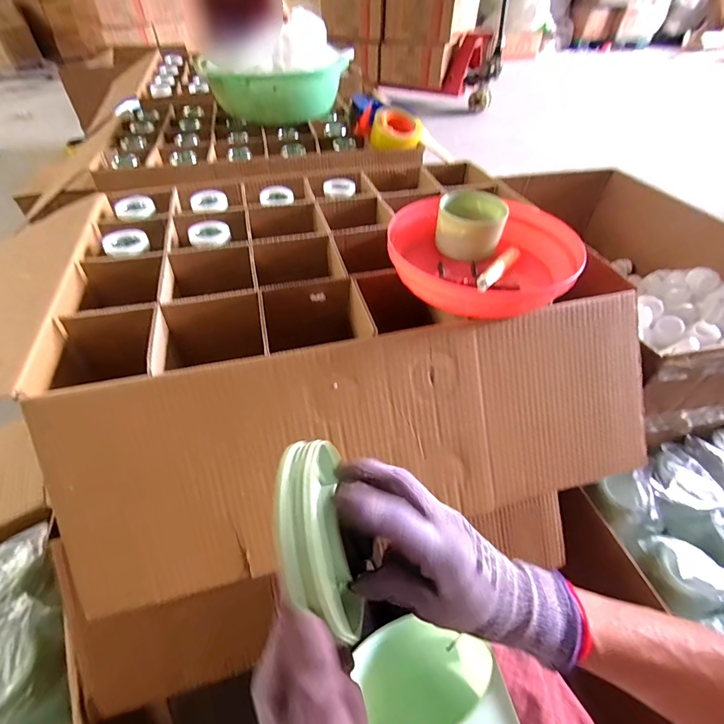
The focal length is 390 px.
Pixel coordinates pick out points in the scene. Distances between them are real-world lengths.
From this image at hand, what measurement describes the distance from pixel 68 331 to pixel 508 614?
50.5 cm

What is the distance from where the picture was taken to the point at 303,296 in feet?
1.59

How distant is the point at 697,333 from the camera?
2.179ft

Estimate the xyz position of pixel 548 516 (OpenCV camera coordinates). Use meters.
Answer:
(0.281, 0.233, 0.583)

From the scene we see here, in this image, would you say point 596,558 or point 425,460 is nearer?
point 425,460

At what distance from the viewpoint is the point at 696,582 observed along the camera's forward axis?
566 millimetres

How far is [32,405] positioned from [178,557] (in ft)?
0.63

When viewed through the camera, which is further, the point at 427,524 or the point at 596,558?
the point at 596,558

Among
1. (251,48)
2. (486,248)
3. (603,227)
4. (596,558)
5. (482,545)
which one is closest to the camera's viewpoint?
(482,545)

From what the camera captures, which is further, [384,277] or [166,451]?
[384,277]

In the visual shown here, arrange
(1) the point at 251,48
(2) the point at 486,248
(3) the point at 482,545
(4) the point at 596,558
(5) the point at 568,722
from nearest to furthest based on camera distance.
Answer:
(3) the point at 482,545 < (5) the point at 568,722 < (2) the point at 486,248 < (4) the point at 596,558 < (1) the point at 251,48

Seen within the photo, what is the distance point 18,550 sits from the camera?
56.5 cm

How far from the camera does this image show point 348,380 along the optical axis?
40.6cm

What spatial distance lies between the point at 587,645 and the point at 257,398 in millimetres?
323

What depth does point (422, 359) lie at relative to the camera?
42.0 cm

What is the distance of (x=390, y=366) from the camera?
414 millimetres

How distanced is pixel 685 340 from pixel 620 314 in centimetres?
27.7

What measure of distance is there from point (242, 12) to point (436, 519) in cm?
281.7

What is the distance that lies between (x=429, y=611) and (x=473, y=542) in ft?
0.17

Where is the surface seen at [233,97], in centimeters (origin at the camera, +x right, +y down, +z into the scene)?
(-28.6, -58.9, 86.2)

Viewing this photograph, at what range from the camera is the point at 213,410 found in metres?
0.38

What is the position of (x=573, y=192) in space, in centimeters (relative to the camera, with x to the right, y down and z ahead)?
(63.9, -51.2, 116.9)

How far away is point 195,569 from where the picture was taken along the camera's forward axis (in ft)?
1.26
